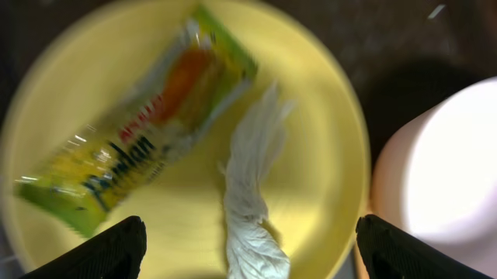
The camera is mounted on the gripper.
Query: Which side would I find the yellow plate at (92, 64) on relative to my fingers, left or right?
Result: left
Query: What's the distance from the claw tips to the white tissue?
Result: roughly 6.5cm
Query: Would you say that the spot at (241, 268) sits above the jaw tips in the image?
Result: no
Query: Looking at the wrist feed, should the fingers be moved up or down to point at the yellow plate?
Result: up
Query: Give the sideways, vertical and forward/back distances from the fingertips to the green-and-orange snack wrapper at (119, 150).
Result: left: 7.1cm; up: 0.6cm; forward: 5.0cm
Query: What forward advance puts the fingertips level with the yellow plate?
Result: roughly 7.3cm
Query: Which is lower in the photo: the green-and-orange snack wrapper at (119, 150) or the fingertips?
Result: the fingertips
